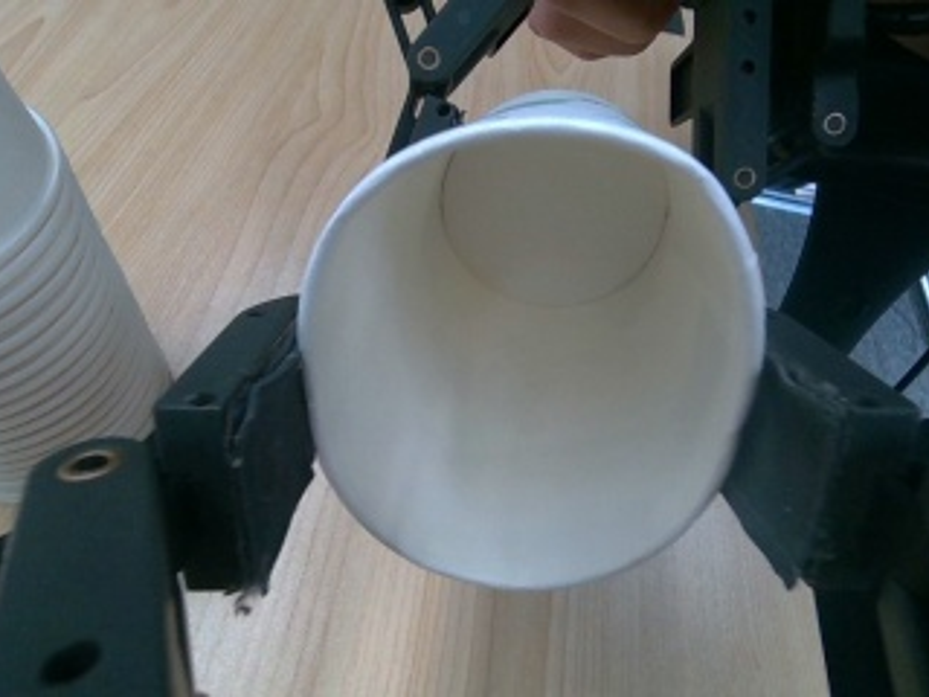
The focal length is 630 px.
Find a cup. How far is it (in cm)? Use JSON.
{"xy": [529, 349], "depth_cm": 13.8}
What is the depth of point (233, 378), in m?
0.077
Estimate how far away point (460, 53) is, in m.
0.143
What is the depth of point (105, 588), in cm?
5.4
